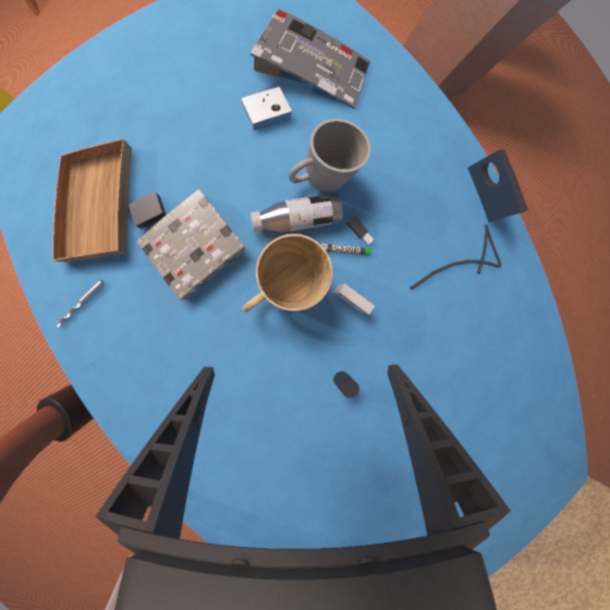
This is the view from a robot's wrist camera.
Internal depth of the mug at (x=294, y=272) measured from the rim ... 109 millimetres
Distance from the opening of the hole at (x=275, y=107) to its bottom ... 17 millimetres
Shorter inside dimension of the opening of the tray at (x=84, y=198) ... 130 millimetres
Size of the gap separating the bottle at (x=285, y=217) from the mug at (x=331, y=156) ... 10 millimetres
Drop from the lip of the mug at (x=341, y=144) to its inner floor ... 104 millimetres
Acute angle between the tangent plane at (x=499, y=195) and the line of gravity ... 0°
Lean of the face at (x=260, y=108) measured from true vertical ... 90°
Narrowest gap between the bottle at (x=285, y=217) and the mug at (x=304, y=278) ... 24 millimetres
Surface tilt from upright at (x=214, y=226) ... 90°
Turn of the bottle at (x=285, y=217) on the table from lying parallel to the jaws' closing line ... 11°
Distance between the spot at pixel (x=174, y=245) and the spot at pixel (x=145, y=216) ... 75 millimetres
